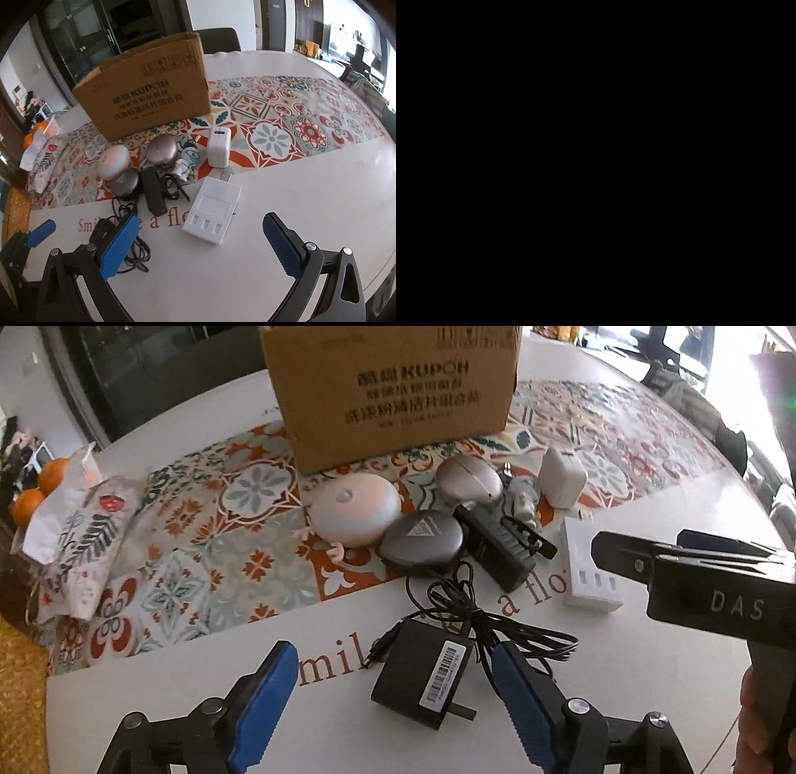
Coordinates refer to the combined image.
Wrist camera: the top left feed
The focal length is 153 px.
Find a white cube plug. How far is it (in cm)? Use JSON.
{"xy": [219, 148], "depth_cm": 18.5}
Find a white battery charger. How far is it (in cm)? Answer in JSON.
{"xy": [213, 211], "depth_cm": 17.4}
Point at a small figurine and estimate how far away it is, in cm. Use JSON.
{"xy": [188, 161], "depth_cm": 20.9}
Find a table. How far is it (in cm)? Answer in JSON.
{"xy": [285, 188], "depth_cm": 18.8}
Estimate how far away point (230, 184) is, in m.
0.19
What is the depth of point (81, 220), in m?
0.21
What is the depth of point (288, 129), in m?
0.24
